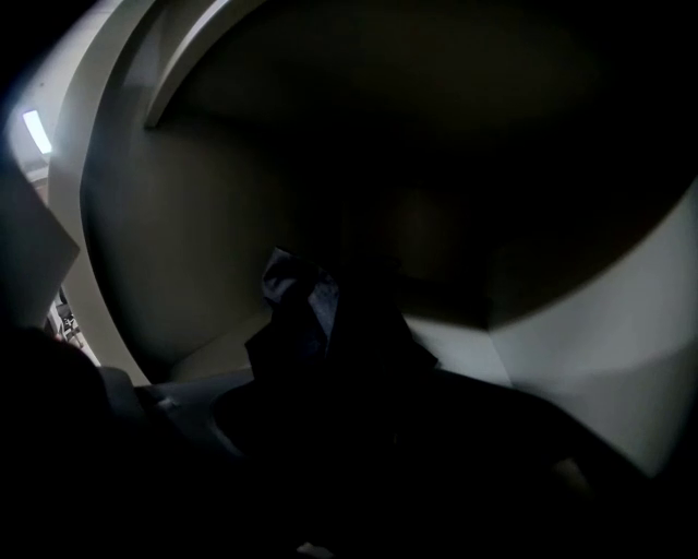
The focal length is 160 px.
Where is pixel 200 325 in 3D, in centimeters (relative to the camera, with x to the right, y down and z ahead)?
(-14.4, 4.5, 12.3)

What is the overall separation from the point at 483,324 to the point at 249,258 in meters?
0.32

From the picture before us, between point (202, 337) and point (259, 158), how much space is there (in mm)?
200

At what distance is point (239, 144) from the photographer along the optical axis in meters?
0.12

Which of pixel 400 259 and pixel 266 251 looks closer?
pixel 266 251

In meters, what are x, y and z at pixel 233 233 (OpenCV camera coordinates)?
(-0.118, -0.048, 0.145)

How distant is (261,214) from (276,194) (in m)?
0.04

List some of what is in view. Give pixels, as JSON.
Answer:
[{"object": "bulky black umbrella", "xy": [310, 318]}]

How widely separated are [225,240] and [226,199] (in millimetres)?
40

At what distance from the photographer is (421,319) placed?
21.0 cm

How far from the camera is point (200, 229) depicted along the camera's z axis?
0.364 feet

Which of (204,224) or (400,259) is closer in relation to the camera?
(204,224)

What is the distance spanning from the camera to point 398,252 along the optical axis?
359 mm

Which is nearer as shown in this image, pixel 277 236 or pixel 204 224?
pixel 204 224

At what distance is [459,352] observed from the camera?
15.3 centimetres

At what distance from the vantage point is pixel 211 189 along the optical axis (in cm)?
11.0

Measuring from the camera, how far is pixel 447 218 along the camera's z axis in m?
0.30

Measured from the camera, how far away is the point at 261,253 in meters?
0.18
